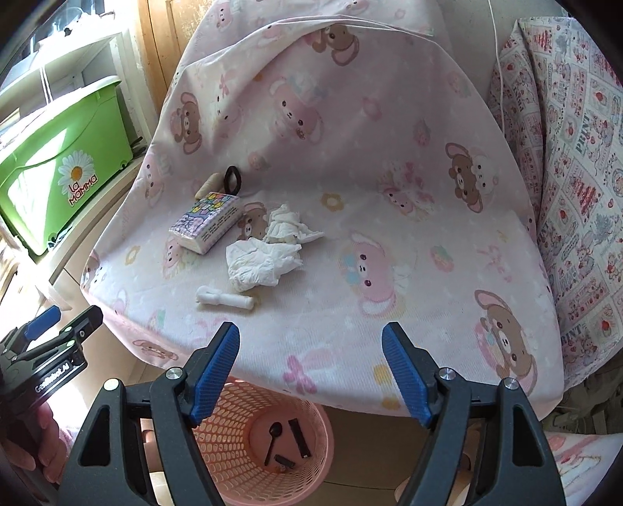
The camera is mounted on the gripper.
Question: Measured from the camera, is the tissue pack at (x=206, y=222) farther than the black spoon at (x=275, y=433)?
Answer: no

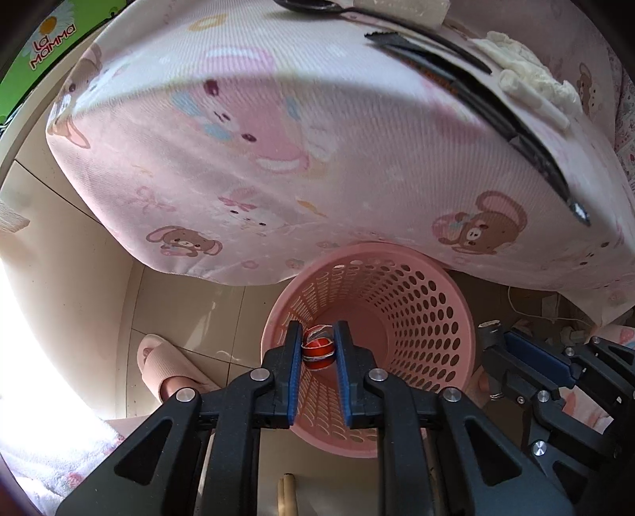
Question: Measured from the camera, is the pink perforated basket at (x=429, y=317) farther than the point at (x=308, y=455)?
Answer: no

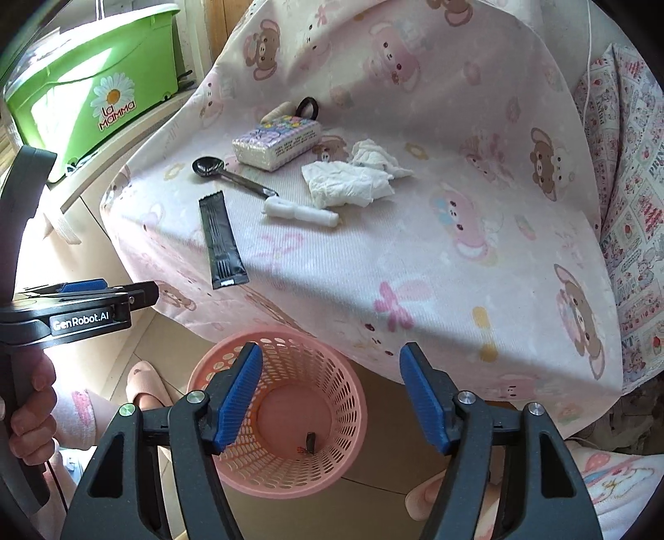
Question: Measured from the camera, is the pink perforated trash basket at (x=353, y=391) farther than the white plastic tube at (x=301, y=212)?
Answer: yes

